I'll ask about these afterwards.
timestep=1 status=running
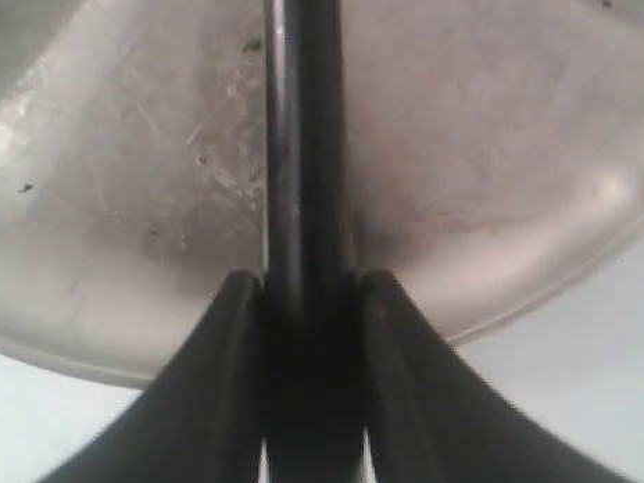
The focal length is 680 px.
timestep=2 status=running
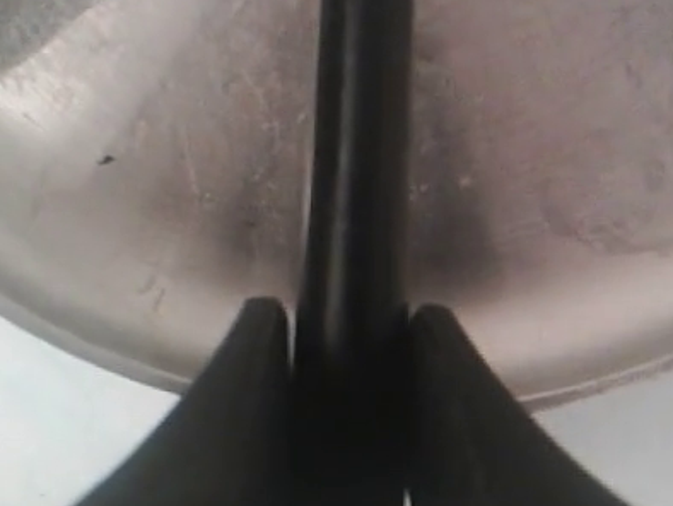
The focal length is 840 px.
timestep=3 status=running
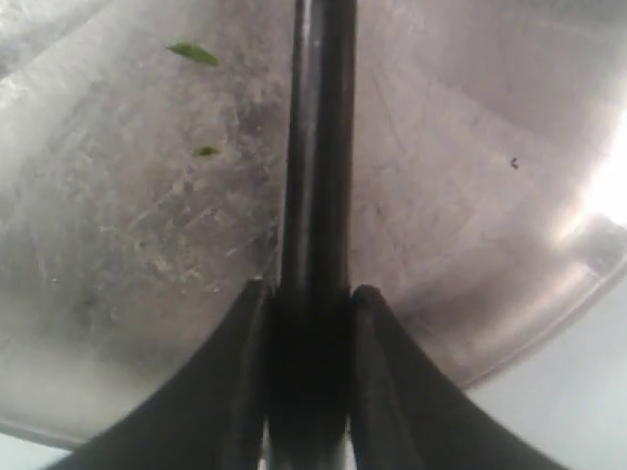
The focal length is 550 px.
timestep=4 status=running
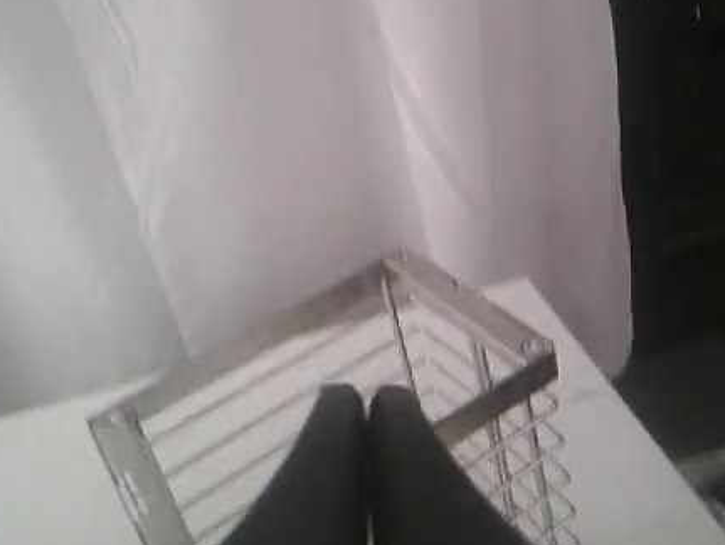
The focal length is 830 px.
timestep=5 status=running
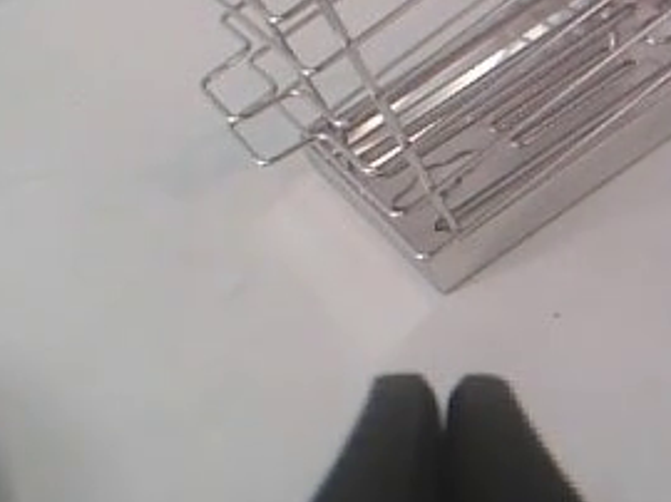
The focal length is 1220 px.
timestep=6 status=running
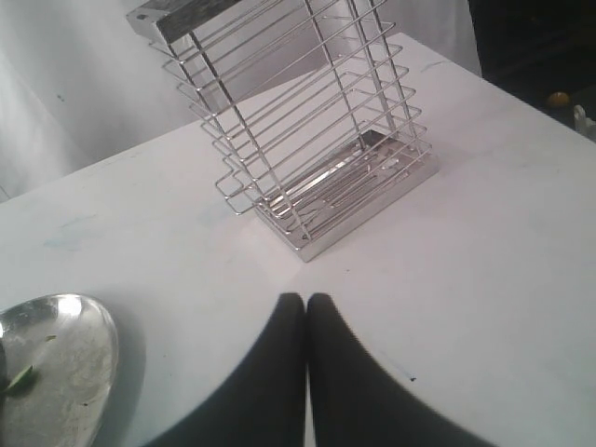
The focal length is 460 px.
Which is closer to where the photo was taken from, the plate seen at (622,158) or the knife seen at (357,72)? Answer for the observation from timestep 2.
The knife.
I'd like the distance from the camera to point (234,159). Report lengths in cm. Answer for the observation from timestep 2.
16.1 cm.
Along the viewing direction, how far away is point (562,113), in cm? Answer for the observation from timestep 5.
43.3 cm.
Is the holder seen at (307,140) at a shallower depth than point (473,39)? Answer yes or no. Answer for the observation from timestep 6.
Yes.
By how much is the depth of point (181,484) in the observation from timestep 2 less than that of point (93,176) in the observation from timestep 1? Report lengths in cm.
7.6 cm.
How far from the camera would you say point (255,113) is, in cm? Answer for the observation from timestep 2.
15.9 cm.
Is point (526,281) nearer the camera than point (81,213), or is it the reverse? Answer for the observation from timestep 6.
Point (526,281).
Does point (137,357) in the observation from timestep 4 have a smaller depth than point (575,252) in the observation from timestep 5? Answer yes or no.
No.
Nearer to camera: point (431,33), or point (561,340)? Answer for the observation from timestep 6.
Point (561,340).
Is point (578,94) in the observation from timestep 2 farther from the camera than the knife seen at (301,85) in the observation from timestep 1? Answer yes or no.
Yes.
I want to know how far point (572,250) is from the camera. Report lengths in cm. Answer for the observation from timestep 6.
31.5 cm.
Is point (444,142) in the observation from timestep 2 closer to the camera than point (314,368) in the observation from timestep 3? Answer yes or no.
No.
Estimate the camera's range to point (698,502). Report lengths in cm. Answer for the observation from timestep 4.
52.9 cm.
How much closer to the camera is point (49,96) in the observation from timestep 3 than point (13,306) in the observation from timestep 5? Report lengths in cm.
35.8 cm.
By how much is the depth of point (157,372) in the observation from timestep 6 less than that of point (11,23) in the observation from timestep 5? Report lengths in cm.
33.4 cm.
